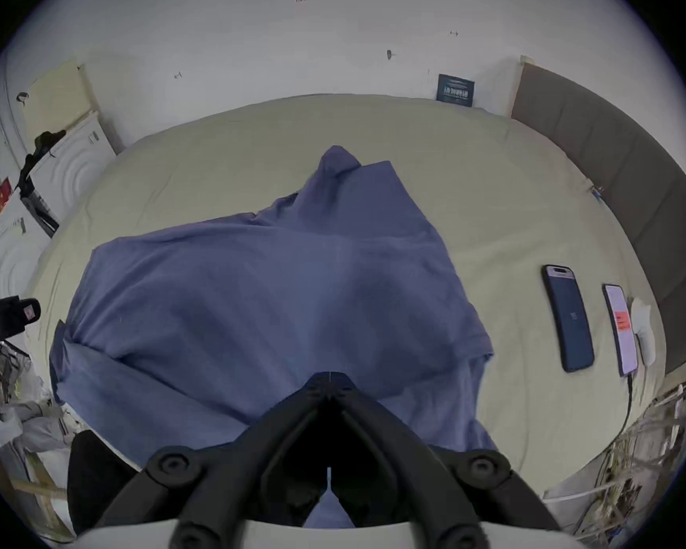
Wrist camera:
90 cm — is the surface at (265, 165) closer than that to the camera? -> Yes.
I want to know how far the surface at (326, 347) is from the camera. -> Looks like 18.2 cm.
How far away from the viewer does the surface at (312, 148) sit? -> Somewhere near 39.4 cm.
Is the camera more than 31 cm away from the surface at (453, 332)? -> No.
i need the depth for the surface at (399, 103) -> Approximately 63.2 cm.
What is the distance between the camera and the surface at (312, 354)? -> Maybe 17.9 cm.
